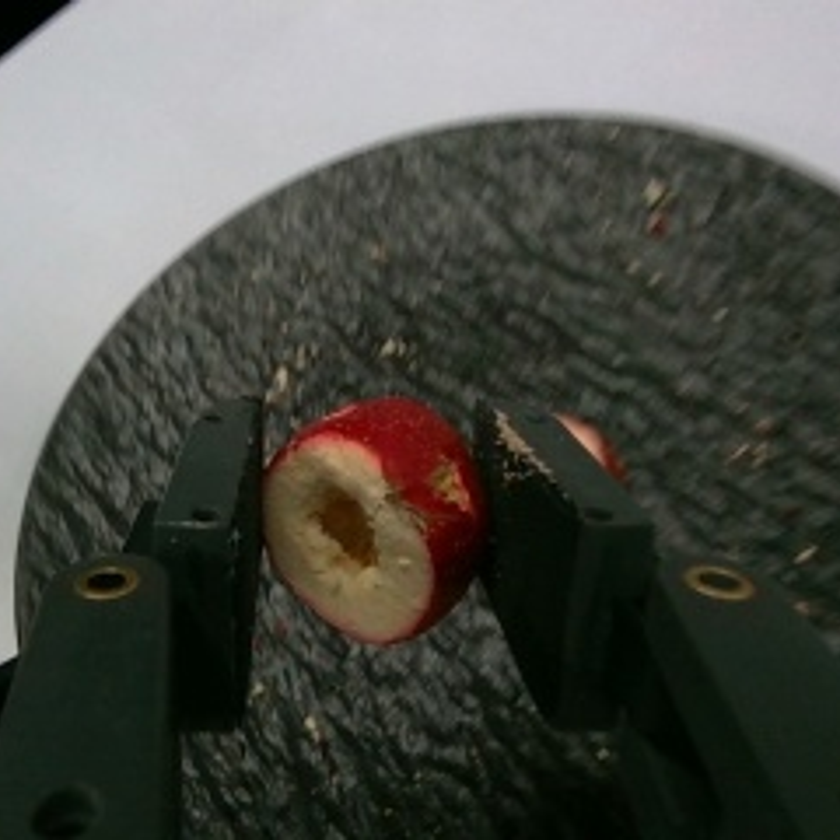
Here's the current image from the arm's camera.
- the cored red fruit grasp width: 2.9 centimeters.
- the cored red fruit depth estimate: 9.2 centimeters.
